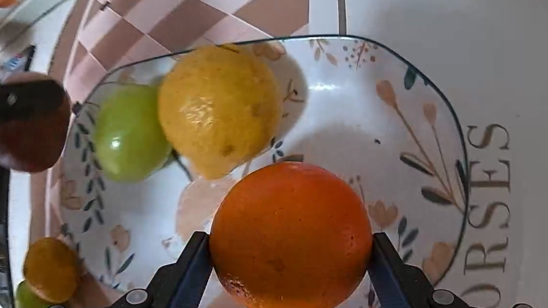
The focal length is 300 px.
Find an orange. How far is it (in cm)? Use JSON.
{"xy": [291, 230], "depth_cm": 9.6}
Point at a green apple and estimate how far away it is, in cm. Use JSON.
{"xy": [133, 147], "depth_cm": 14.6}
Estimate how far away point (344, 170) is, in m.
0.157
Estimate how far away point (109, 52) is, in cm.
23.3
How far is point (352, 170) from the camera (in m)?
0.156
